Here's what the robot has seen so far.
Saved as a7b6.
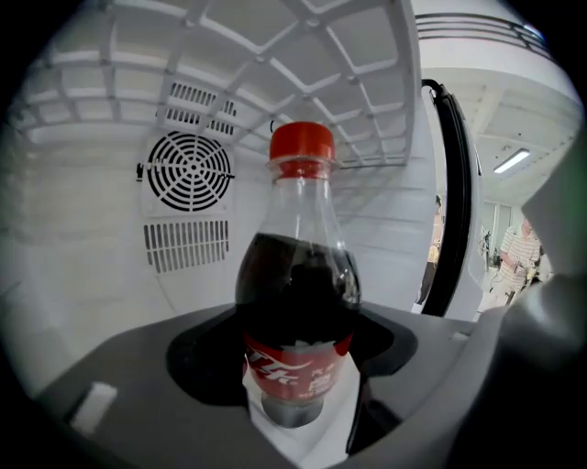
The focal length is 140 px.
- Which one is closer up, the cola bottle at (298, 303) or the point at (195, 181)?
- The cola bottle at (298, 303)
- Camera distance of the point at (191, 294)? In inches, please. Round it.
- 5 inches
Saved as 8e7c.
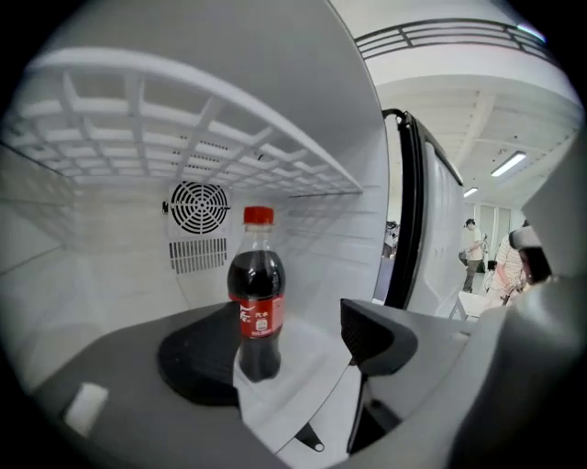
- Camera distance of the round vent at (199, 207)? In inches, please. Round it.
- 6 inches
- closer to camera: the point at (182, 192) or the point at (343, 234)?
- The point at (182, 192)
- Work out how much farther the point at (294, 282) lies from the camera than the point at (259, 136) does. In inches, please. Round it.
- 9 inches
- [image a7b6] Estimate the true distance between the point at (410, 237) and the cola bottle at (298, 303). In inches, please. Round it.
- 6 inches
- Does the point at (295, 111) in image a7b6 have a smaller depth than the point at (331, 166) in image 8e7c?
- Nope
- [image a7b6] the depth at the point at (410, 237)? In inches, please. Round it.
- 6 inches
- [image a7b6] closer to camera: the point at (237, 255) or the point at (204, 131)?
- The point at (204, 131)
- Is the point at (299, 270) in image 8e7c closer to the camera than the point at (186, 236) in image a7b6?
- Nope
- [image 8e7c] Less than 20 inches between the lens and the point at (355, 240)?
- Yep
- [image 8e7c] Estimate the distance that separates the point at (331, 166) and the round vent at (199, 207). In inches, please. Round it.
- 7 inches
